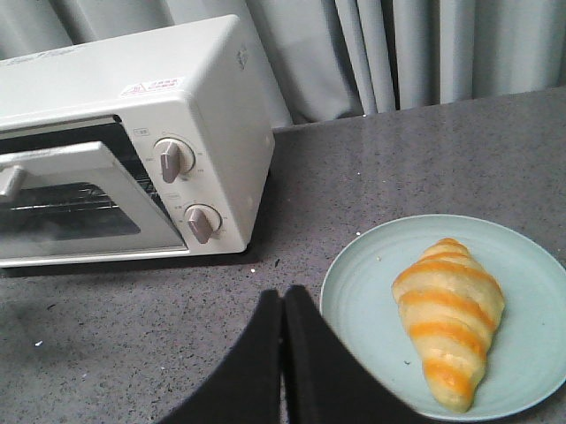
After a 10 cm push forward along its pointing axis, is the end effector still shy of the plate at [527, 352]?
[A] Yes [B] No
A

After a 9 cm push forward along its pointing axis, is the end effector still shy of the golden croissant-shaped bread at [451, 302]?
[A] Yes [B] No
A

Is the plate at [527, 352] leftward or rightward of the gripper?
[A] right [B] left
A

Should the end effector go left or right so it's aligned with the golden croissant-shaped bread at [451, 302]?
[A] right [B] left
A

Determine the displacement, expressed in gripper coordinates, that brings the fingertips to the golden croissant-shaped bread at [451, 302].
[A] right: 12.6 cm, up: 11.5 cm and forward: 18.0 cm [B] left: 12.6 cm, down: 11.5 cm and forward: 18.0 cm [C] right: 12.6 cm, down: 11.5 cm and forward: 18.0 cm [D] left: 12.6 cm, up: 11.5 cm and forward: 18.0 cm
C

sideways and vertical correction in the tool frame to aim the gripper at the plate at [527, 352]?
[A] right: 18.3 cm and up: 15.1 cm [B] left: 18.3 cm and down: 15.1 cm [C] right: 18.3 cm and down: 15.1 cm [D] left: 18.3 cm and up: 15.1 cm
C

